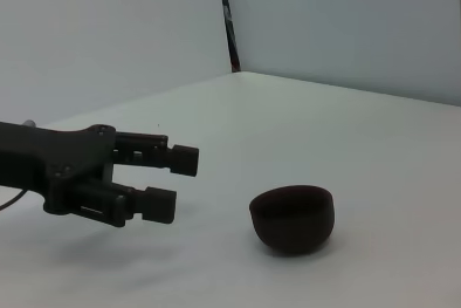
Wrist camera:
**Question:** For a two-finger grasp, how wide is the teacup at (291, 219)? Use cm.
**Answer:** roughly 4.9 centimetres

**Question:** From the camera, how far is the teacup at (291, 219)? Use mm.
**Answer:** roughly 414 millimetres

